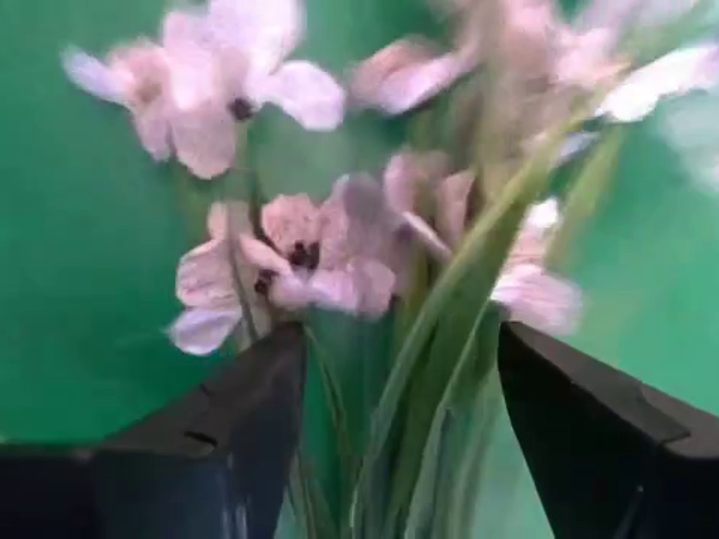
The z-distance from the camera to the spot at pixel x=397, y=285 is 11 centimetres.
The blossoms at x=295, y=262 appear at a camera distance of 11 centimetres.
The camera depth at the spot at pixel x=41, y=346 is 10 centimetres.
The photo places the green stems at x=403, y=427 at a depth of 11 centimetres.
A string stretched from the spot at pixel x=397, y=285 to the blossoms at x=295, y=262 would measure 2 centimetres.
The camera depth at the spot at pixel x=505, y=159 is 11 centimetres.
From where the picture was taken, the spot at pixel x=430, y=226 is about 11 centimetres away.
